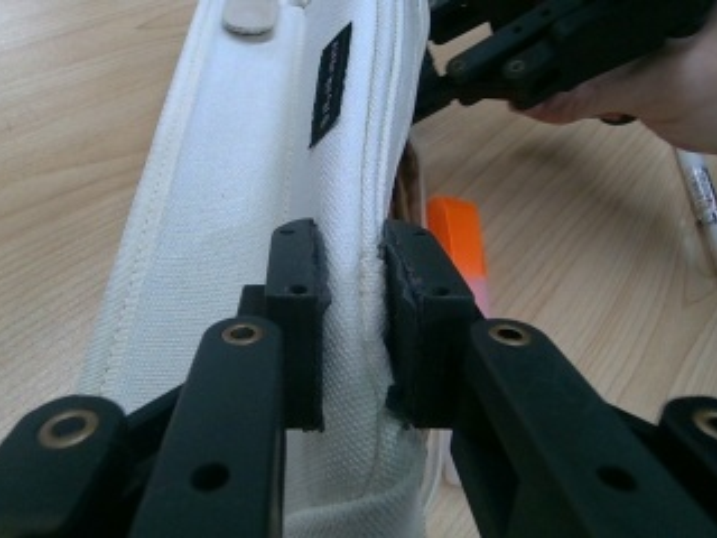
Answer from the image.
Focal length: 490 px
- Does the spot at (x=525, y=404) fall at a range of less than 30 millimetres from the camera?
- no
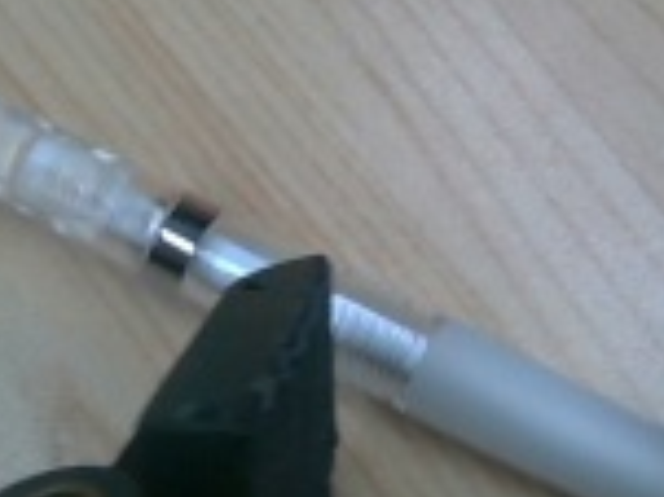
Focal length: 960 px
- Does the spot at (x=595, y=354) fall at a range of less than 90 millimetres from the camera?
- no
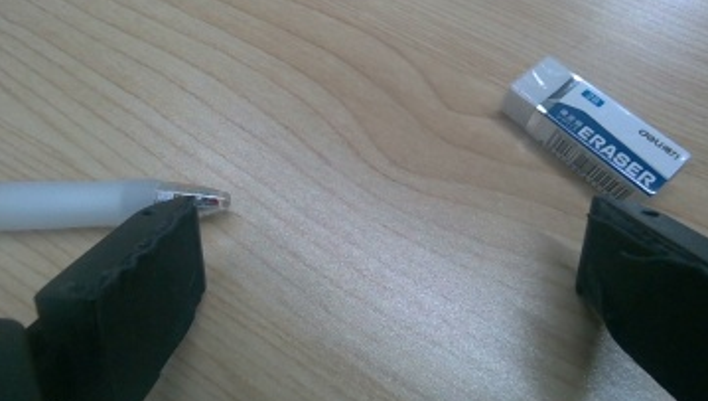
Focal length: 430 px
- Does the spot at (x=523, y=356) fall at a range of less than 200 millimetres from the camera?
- yes
